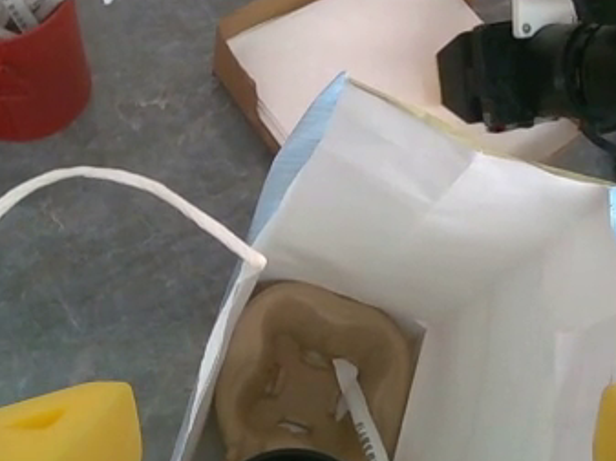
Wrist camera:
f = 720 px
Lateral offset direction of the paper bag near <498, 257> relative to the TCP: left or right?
right
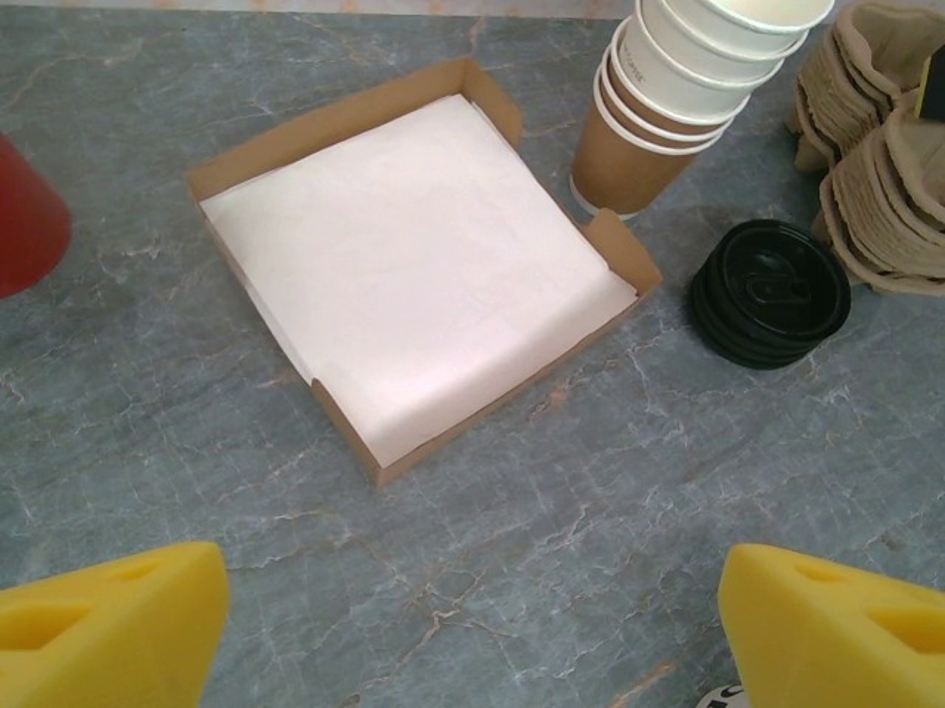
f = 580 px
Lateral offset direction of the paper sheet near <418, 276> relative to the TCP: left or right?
left
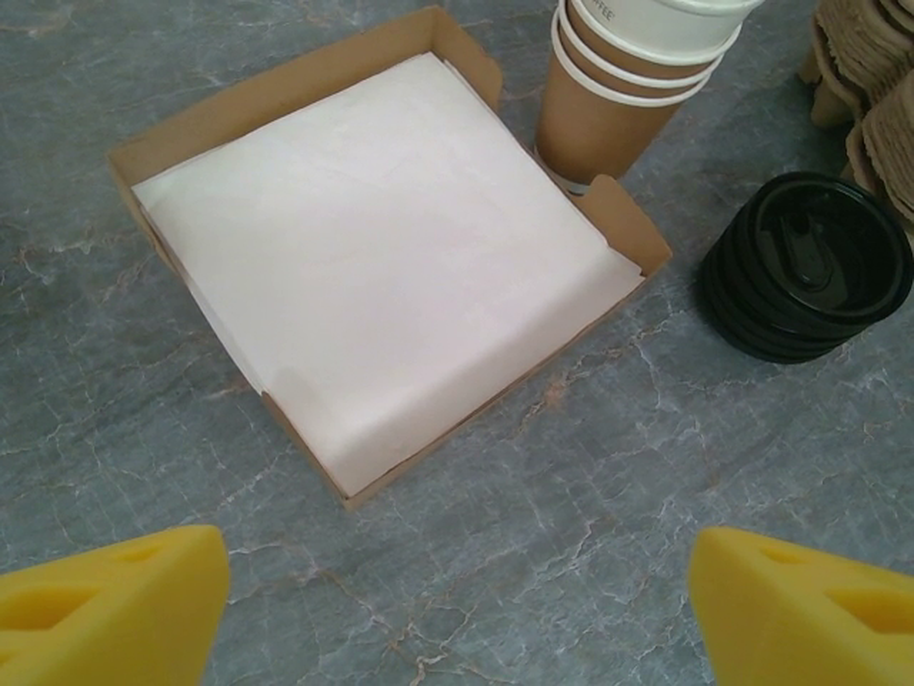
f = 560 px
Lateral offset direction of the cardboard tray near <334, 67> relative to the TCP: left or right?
left
